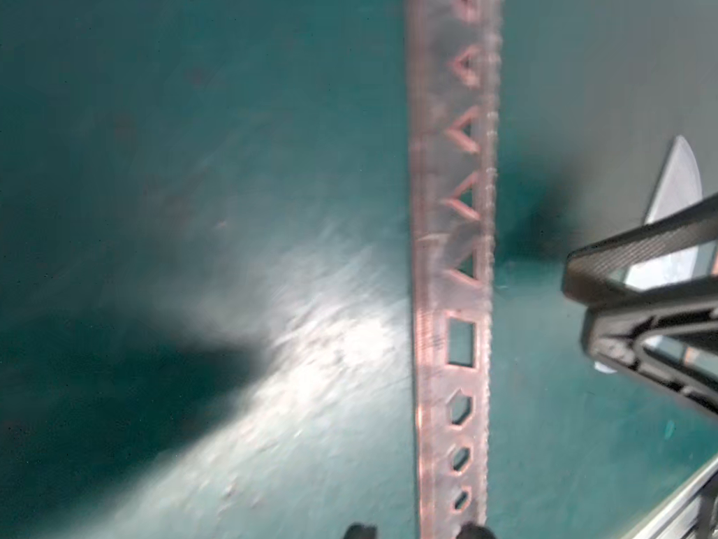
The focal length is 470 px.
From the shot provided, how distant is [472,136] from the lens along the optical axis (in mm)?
138

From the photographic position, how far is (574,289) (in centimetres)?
14.1

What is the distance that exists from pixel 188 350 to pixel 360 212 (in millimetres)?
51

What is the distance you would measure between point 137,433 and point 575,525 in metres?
0.205

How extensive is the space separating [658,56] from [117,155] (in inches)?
7.57

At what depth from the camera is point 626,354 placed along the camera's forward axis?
0.431 ft

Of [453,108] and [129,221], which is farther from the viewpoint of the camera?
[453,108]

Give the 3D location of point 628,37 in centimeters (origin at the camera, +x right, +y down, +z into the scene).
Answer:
(10.0, -8.0, 16.5)

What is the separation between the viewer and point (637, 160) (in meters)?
0.182

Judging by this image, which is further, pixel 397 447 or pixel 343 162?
pixel 397 447

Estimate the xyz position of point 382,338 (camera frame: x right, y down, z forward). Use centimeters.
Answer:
(0.7, 1.9, 13.5)

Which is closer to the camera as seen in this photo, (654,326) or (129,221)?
(129,221)

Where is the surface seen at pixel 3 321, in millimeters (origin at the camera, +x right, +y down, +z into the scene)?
(-63, 9, 93)

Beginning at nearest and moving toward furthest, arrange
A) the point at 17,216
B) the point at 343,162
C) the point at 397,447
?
the point at 17,216, the point at 343,162, the point at 397,447

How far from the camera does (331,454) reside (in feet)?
0.440

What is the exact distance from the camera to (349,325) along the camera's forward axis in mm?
129

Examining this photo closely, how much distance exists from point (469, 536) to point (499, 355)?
86mm

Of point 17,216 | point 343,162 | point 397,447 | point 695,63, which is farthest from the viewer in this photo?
point 695,63

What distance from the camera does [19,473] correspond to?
0.099 metres

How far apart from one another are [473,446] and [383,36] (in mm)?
128

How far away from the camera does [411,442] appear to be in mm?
149

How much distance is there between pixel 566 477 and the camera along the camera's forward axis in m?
0.202

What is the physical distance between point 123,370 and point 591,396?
0.184 m
